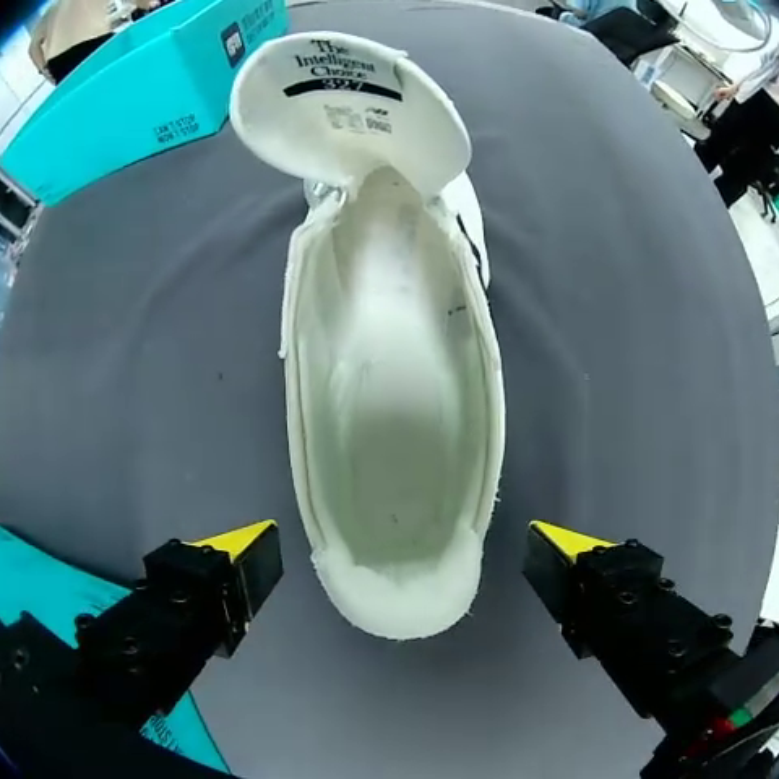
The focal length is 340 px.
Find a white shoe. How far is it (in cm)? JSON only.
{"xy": [396, 413], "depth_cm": 19.0}
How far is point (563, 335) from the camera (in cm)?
21.3
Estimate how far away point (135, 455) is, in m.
0.181
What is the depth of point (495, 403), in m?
0.120
